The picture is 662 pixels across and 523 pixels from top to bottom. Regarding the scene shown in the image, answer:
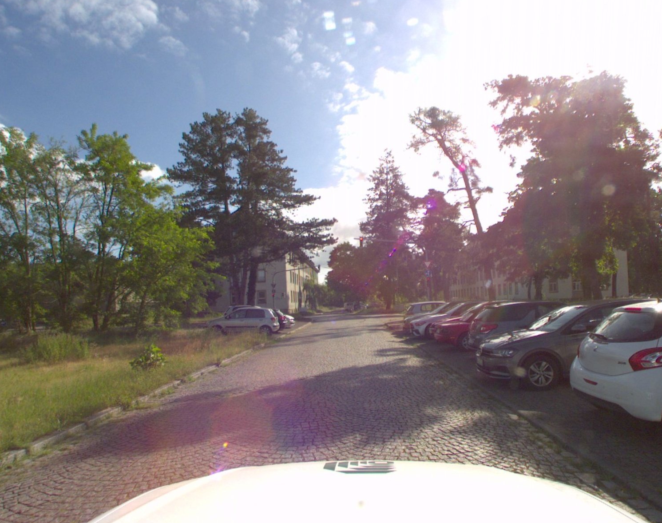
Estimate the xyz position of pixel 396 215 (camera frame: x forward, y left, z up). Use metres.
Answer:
(61.57, -9.47, 6.44)

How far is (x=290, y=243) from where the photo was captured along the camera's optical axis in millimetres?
40008

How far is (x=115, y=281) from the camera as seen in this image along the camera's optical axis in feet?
72.9

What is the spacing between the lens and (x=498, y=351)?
23.7 feet

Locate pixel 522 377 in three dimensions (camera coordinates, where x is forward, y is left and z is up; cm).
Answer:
(698, -324, -193)

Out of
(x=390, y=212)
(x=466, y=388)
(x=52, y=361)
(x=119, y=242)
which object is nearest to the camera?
(x=466, y=388)

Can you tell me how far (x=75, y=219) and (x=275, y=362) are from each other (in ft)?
55.9

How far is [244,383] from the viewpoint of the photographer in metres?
8.58

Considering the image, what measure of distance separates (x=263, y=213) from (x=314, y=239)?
33.9 ft

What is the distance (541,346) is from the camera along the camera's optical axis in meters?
6.96

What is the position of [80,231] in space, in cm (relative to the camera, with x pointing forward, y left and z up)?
(2488, 1384, 154)

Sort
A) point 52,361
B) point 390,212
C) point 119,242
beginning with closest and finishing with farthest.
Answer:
point 52,361 → point 119,242 → point 390,212

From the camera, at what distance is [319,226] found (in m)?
43.6

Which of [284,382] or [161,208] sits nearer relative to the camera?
[284,382]

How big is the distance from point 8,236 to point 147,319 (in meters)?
6.82

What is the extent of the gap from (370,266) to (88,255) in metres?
47.2

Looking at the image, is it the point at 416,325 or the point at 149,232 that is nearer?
the point at 416,325

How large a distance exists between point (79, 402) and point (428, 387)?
568 cm

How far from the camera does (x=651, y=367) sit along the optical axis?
4.24 metres

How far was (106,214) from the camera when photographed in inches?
857

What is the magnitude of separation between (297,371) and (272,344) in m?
8.79

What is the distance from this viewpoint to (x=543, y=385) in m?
6.90

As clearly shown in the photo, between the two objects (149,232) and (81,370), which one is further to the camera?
(149,232)
